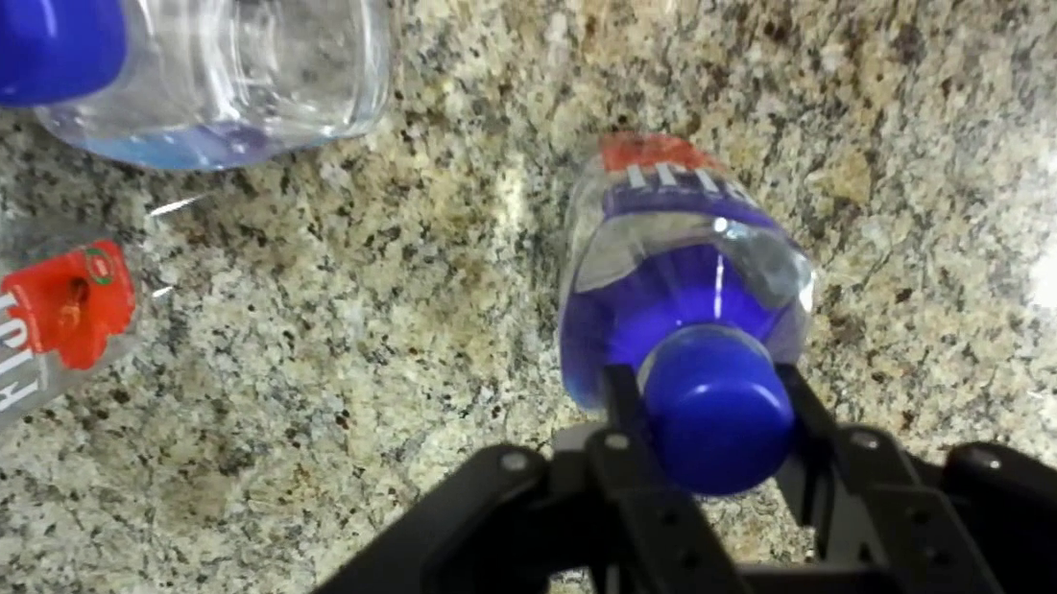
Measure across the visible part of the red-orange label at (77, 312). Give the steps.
Physical size ≈ 4.5 cm
Edges: (56, 257), (96, 362)
Apparent size = √((96 - 56)² + (362 - 257)²) = 112 px
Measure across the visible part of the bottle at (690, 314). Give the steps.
Physical size ≈ 6.2 cm
Edges: (560, 301), (807, 327)
Apparent size = √((807 - 560)² + (327 - 301)²) = 248 px
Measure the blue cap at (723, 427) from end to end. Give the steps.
Physical size ≈ 3.6 cm
Edges: (698, 326), (739, 491)
Apparent size = √((739 - 698)² + (491 - 326)²) = 170 px
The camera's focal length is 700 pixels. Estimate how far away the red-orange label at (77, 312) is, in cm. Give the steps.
Depth = focal length · physical size / apparent size = 700 · 4.5 / 112 = 28.1 cm
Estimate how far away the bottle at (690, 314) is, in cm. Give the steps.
Depth = focal length · physical size / apparent size = 700 · 6.2 / 248 = 17.5 cm
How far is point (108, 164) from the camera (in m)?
0.304
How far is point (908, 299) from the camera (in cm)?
32.7
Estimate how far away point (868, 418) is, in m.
0.349
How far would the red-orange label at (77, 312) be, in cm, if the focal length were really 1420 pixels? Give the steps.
Depth = focal length · physical size / apparent size = 1420 · 4.5 / 112 = 57.1 cm
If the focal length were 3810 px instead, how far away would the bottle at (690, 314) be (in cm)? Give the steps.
Depth = focal length · physical size / apparent size = 3810 · 6.2 / 248 = 95.2 cm
